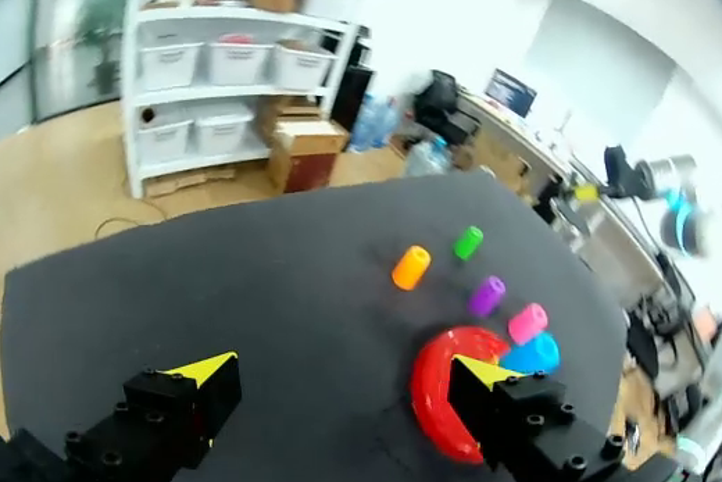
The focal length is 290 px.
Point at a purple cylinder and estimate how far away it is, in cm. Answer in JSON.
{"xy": [490, 292], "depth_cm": 38.7}
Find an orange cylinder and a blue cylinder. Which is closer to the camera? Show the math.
Orange cylinder: at (413, 264), depth ~ 37.3 cm
Blue cylinder: at (539, 354), depth ~ 22.4 cm
Comparison: 22.4 < 37.3
Answer: blue cylinder
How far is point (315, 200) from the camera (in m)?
0.462
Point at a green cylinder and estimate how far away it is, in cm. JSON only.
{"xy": [468, 243], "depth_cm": 47.1}
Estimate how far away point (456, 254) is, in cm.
48.2
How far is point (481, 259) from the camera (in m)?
0.497
